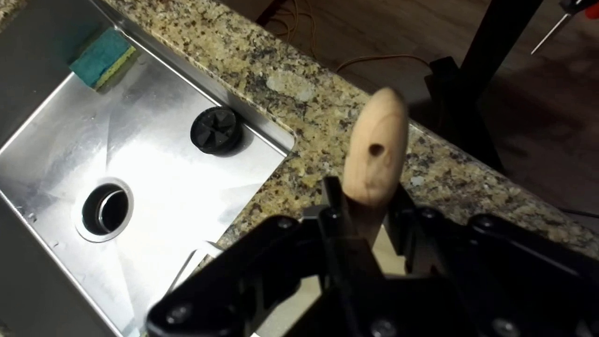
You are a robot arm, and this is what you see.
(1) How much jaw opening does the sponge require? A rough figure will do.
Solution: 8 cm.
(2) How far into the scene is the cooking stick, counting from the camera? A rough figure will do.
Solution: 15 cm.
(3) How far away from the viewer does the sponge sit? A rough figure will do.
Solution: 65 cm.
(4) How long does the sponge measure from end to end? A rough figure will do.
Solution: 11 cm.
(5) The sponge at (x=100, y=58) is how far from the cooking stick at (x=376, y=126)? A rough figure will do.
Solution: 68 cm.
